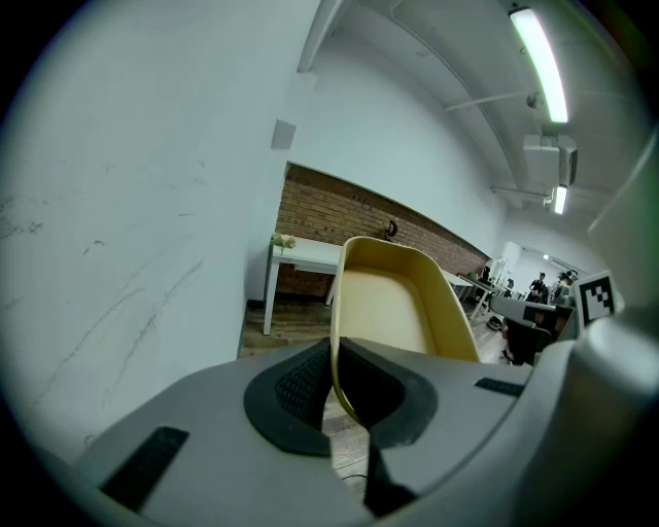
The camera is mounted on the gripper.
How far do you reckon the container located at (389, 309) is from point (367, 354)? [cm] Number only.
9.2
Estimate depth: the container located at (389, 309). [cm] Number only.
15.7
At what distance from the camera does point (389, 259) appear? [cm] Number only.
18.4
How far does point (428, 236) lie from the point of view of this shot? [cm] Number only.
213.9
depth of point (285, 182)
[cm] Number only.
132.5
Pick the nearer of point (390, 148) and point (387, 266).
point (387, 266)
